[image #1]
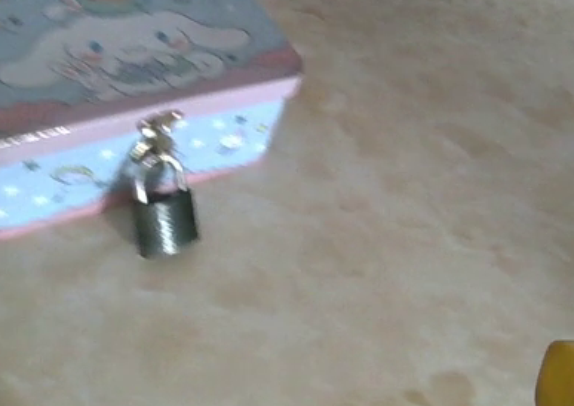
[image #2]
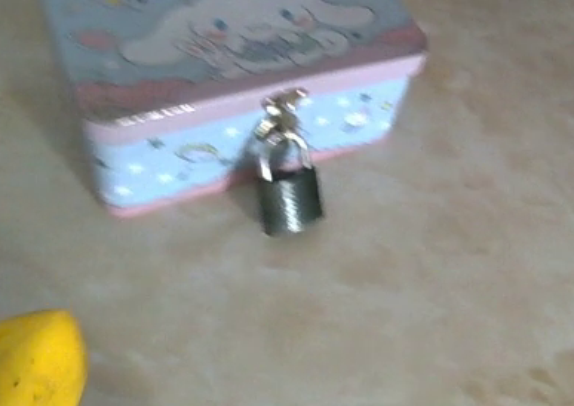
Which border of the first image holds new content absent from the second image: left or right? Right.
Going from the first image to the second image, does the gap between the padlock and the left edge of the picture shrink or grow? Grow.
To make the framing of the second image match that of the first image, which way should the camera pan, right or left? Right.
